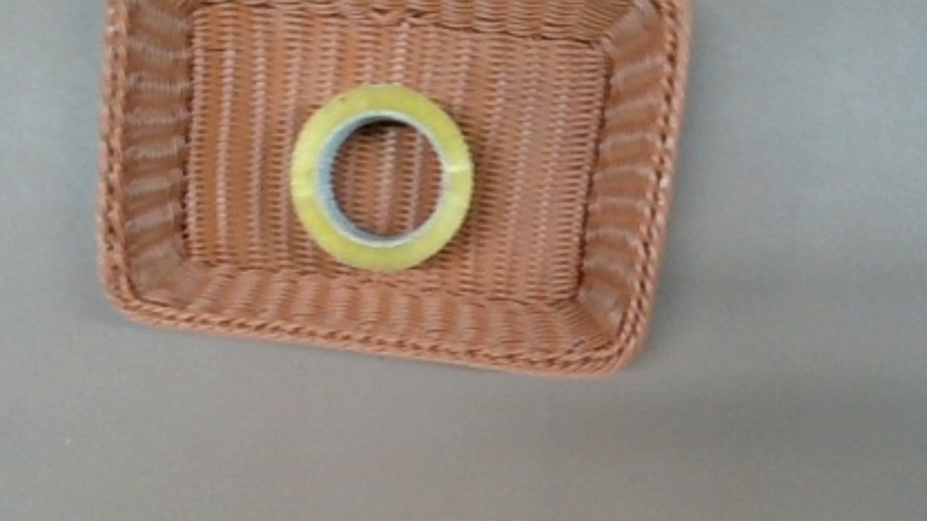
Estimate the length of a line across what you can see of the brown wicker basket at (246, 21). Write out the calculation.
True size ≈ 34.5 cm
Edge pixels: (104, 108), (672, 179)
Size in pixels = sqrt((672 - 104)^2 + (179 - 108)^2) = 572 px
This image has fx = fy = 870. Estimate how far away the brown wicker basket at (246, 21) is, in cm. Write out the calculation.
Depth = focal length * true size / size in pixels = 870 * 34.5 / 572 = 52.5 cm
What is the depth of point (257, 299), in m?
0.568
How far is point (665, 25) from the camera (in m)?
0.504
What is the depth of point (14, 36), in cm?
57.3
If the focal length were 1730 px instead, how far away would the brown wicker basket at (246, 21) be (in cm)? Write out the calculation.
Depth = focal length * true size / size in pixels = 1730 * 34.5 / 572 = 104.3 cm
